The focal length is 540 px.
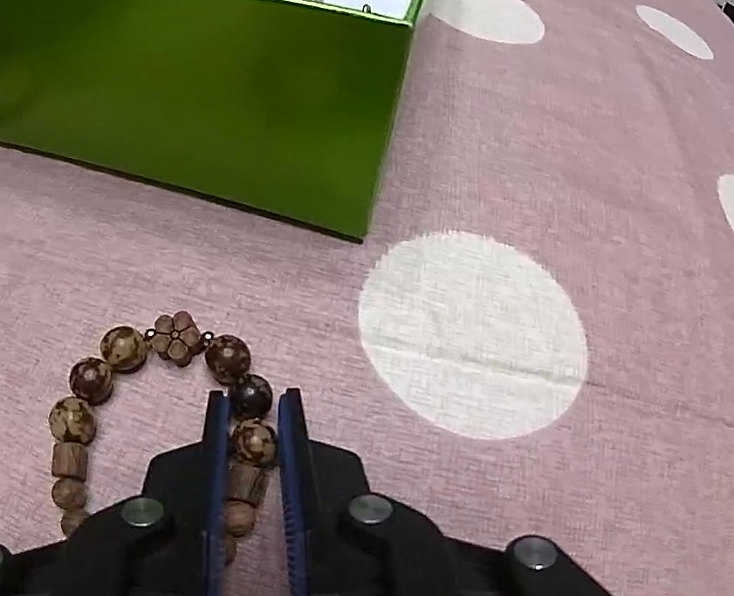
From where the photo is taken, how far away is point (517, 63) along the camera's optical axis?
240mm

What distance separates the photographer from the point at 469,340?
6.00 inches

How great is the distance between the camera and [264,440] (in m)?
0.121

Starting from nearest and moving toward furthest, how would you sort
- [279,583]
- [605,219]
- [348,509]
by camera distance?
[348,509]
[279,583]
[605,219]

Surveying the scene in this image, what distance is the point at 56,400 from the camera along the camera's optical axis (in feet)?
0.396

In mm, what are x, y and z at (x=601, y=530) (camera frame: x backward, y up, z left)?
(-128, -63, -67)

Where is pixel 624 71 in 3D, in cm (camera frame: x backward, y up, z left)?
(-26.2, 12.2, -15.3)

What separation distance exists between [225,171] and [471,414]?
0.098m

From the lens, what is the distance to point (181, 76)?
0.403 feet

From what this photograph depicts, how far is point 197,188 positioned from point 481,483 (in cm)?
12.0

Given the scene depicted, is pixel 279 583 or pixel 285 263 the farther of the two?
pixel 285 263

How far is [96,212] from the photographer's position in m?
0.153

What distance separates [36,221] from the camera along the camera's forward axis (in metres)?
0.147

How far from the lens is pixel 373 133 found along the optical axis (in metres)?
0.127

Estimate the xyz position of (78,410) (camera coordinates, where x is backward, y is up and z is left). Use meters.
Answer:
(-0.113, -0.028, 0.068)

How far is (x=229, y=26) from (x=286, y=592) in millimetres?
129

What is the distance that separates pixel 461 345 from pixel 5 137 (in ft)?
0.564

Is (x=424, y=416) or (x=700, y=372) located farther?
(x=700, y=372)

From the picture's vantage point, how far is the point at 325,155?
0.450 feet

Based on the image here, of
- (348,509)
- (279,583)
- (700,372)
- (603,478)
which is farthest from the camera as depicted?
(700,372)

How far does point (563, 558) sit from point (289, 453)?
5.4 centimetres

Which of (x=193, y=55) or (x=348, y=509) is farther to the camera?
(x=193, y=55)

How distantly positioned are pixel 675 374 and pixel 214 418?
0.147 metres
